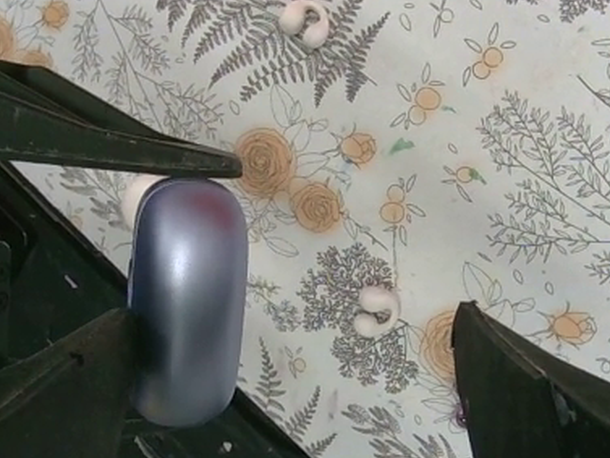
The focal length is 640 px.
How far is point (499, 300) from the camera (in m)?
0.320
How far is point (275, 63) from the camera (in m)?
0.353
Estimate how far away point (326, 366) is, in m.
0.357
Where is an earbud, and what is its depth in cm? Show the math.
Pixel: (374, 298)
Opposite edges: (372, 337), (383, 286)
Size in the image = √((383 - 372)² + (337 - 286)²) = 52 px
Physical size ≈ 2.8 cm
Distance = focal length × physical size / size in the image = 640 × 2.8 / 52 = 34.5 cm
